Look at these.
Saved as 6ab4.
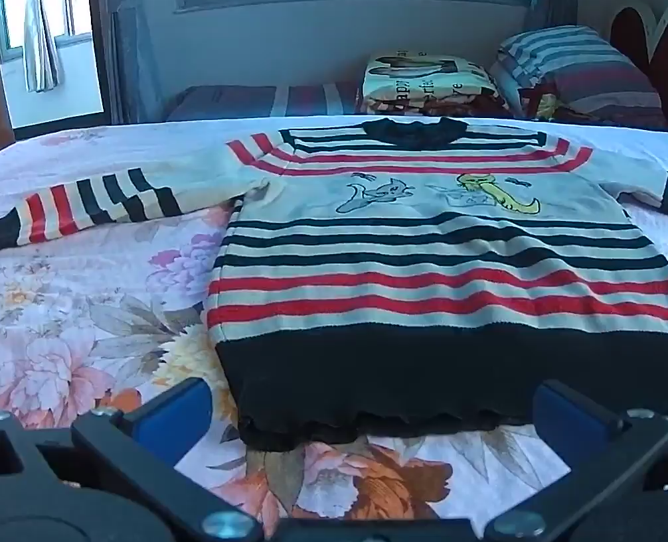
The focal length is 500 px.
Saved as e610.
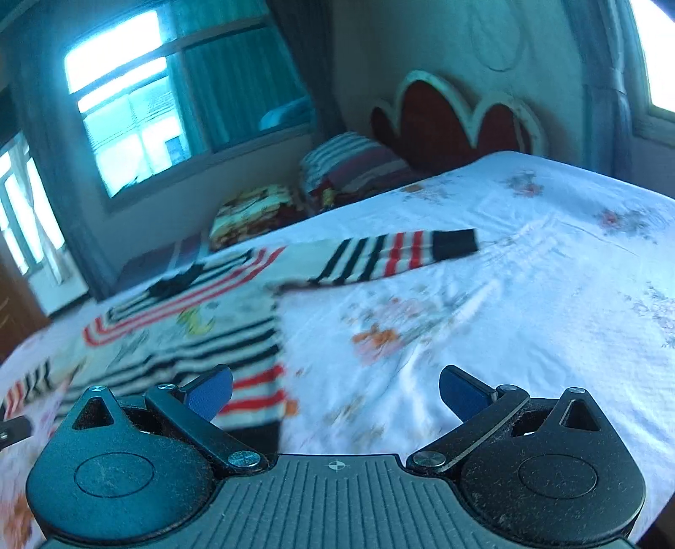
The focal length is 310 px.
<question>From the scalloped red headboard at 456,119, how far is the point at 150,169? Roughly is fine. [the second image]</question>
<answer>77 in</answer>
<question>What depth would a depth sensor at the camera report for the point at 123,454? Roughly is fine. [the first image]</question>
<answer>3 in</answer>
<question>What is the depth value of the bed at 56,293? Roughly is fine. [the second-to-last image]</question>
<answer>16 in</answer>
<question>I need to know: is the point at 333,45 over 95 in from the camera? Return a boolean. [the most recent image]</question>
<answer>false</answer>
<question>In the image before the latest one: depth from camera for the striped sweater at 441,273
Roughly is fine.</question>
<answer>16 in</answer>
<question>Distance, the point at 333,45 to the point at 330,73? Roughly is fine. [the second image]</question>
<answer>9 in</answer>
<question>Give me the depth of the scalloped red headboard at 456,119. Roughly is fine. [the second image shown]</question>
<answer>48 in</answer>
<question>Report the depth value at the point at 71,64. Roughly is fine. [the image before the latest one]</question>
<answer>127 in</answer>
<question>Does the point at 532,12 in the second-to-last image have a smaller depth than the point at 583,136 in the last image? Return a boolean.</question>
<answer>false</answer>
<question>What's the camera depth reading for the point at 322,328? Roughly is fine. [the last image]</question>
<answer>16 in</answer>
